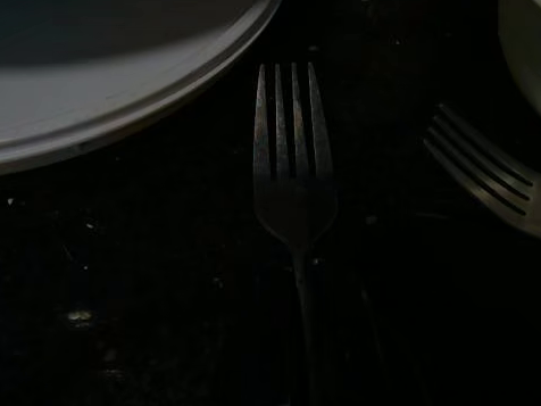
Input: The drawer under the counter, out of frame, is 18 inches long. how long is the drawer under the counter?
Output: The drawer is 18 inches long.
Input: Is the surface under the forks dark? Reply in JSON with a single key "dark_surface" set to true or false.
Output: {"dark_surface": true}
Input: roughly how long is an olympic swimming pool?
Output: 50 metres
Input: Answer this for the image: the spot at pixel (361, 41) closer to the camera than the fork near (294, 179)?
Output: No.
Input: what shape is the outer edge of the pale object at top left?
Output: curved, like part of a circle
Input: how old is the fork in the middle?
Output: I can't tell the fork's age from a photo.
